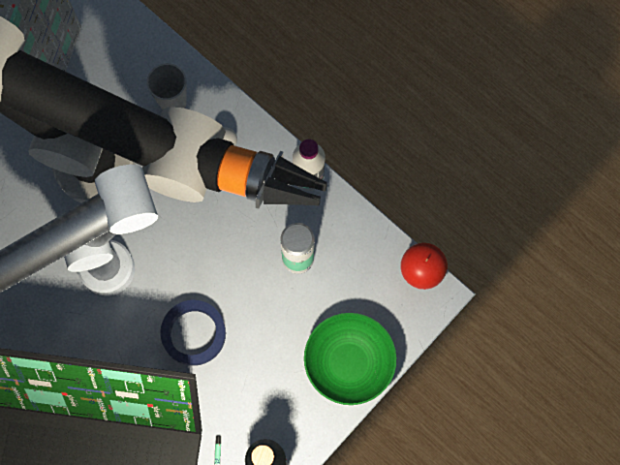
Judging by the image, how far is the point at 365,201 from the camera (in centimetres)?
173.4

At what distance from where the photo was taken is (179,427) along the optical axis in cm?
160.4

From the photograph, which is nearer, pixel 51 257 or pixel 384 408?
pixel 51 257

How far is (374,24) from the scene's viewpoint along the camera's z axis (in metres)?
2.851

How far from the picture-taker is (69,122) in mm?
1442

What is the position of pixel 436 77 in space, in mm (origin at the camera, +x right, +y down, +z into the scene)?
(349, -427, 2810)

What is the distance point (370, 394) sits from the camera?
1.618 m

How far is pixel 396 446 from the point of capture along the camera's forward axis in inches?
100.26

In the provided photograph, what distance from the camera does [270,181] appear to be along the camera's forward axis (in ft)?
4.939

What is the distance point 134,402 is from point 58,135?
41.8 cm

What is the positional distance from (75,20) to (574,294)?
1.503 meters

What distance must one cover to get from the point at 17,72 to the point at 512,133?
1.676 m

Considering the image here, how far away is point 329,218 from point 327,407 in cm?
31.8

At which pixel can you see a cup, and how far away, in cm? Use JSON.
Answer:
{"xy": [168, 85], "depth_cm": 176.4}

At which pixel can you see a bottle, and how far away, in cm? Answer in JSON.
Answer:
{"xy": [310, 159], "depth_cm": 161.7}

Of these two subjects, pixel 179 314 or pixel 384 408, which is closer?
pixel 179 314

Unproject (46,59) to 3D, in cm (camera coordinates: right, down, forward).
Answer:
(-43.7, -28.7, 168.9)

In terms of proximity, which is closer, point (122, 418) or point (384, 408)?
point (122, 418)

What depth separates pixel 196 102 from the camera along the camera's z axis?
5.842 ft
